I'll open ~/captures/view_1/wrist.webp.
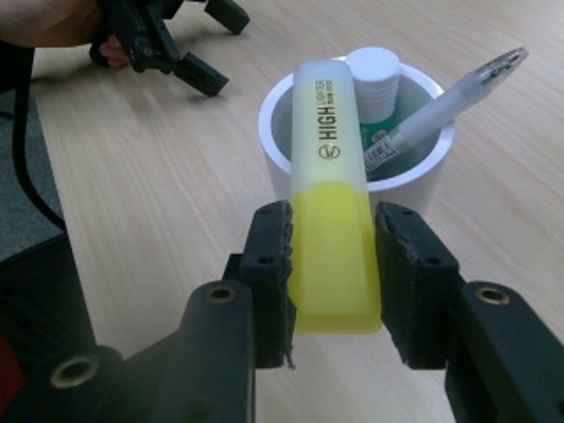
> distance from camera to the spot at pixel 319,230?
The spot at pixel 319,230 has a depth from the camera of 10.0 cm.
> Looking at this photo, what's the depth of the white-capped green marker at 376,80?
The white-capped green marker at 376,80 appears at a camera distance of 16.3 cm.
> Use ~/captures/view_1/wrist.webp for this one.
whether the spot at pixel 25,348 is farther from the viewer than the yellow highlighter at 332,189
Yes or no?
Yes.
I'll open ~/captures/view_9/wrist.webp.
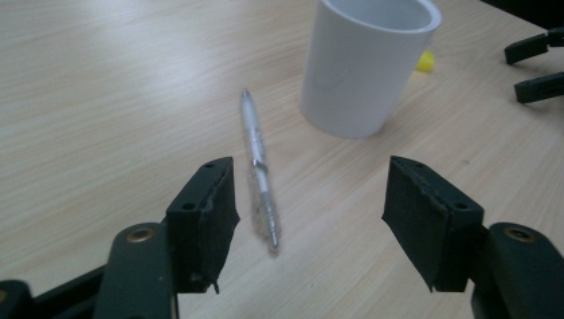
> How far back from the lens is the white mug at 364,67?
The depth of the white mug at 364,67 is 20.6 cm.
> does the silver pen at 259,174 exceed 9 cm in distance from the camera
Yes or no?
Yes.
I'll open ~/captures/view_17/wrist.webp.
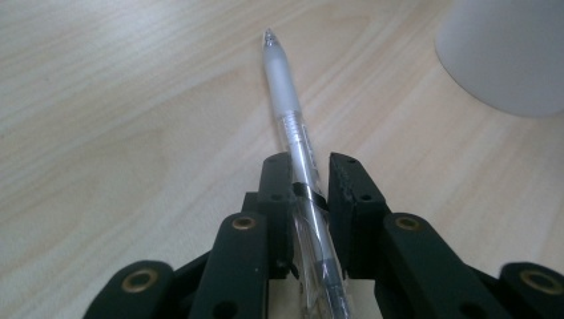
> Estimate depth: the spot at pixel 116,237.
In camera coordinates, the spot at pixel 116,237 has a depth of 10.3 cm.
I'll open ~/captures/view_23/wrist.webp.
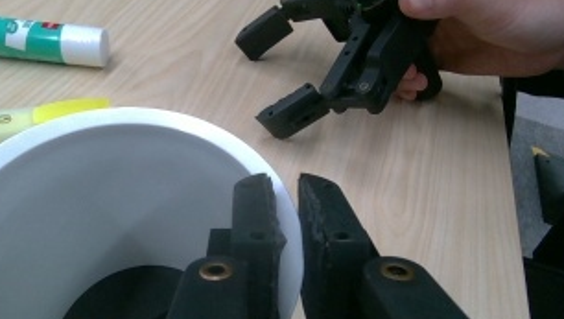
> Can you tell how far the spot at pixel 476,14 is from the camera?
The image puts the spot at pixel 476,14 at a depth of 23.2 cm.
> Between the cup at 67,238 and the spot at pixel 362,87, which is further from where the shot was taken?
In terms of distance to the camera, between the spot at pixel 362,87 and the cup at 67,238 the larger belongs to the spot at pixel 362,87.
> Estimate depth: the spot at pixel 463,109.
Measured from the camera, the spot at pixel 463,109 is 33.1 cm away.
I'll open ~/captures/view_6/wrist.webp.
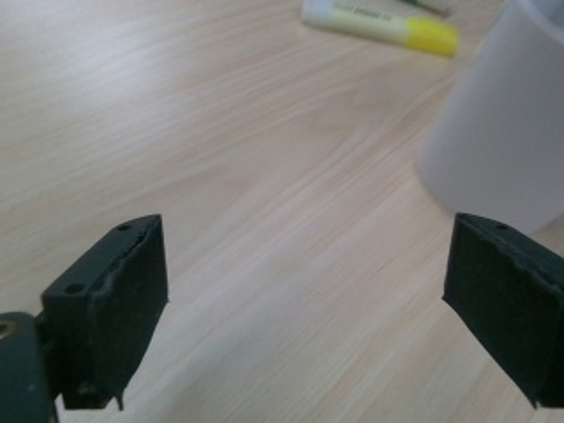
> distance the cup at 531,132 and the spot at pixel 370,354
The distance from the cup at 531,132 to the spot at pixel 370,354 is 11.4 cm.
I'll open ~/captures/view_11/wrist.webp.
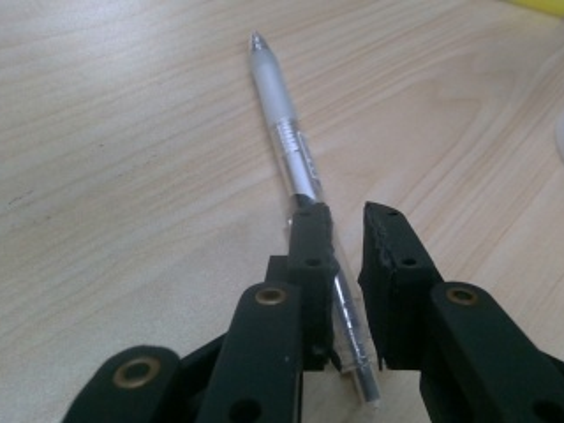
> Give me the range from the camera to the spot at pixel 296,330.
The spot at pixel 296,330 is at a depth of 6.2 cm.
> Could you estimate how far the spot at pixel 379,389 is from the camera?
From the lens, the spot at pixel 379,389 is about 10.9 cm away.
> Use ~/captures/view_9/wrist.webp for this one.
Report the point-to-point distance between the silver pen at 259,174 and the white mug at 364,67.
Straight-line distance, the silver pen at 259,174 to the white mug at 364,67: 10.8 cm.
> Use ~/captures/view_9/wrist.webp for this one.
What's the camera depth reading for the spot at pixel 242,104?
The camera sees the spot at pixel 242,104 at a depth of 26.0 cm.
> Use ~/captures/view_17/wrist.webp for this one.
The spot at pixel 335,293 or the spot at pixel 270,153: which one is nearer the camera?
Out of the spot at pixel 335,293 and the spot at pixel 270,153, closest to the camera is the spot at pixel 335,293.
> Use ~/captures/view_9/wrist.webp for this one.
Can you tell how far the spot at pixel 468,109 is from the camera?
Looking through the camera, the spot at pixel 468,109 is about 29.8 cm away.
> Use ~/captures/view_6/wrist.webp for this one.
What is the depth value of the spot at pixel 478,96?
The spot at pixel 478,96 lies at roughly 17.6 cm from the camera.
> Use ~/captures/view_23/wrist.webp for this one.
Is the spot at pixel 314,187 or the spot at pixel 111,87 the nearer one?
Of the spot at pixel 111,87 and the spot at pixel 314,187, the one nearer the lens is the spot at pixel 314,187.
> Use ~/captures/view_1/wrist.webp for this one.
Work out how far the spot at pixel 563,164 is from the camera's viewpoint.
The distance between the lens and the spot at pixel 563,164 is 25.2 cm.
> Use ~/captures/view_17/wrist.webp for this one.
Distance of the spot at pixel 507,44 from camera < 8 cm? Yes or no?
No.
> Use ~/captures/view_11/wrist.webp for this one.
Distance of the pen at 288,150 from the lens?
The camera depth at the pen at 288,150 is 14.2 cm.
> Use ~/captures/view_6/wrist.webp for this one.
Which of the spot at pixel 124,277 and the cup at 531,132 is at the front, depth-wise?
Of the cup at 531,132 and the spot at pixel 124,277, the one nearer the lens is the spot at pixel 124,277.
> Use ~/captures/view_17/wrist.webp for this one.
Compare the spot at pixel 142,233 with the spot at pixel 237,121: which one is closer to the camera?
Depth-wise, of the spot at pixel 142,233 and the spot at pixel 237,121, the nearer is the spot at pixel 142,233.
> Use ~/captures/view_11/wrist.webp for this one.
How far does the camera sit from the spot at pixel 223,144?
Looking through the camera, the spot at pixel 223,144 is about 14.6 cm away.
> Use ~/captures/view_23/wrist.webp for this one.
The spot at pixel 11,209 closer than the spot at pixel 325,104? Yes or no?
Yes.
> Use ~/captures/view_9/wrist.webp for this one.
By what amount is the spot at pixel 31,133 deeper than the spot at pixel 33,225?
The spot at pixel 31,133 sits deeper in the scene than the spot at pixel 33,225, by 4.2 cm.
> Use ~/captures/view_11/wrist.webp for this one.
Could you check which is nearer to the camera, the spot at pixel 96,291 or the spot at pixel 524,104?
Measured from the camera, the closer of the spot at pixel 96,291 and the spot at pixel 524,104 is the spot at pixel 96,291.
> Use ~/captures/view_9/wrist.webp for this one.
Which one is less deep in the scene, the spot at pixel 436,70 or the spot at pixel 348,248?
From the camera's viewpoint, the closer of the spot at pixel 436,70 and the spot at pixel 348,248 is the spot at pixel 348,248.
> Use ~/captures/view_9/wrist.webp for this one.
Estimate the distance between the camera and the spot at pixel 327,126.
The spot at pixel 327,126 lies at roughly 24.8 cm from the camera.
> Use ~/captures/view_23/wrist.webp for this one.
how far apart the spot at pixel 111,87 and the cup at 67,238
distance from the spot at pixel 111,87 to the cup at 67,238 is roughly 15.5 cm
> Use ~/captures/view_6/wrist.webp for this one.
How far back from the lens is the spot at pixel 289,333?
Along the camera's viewing axis, the spot at pixel 289,333 is 16.0 cm out.
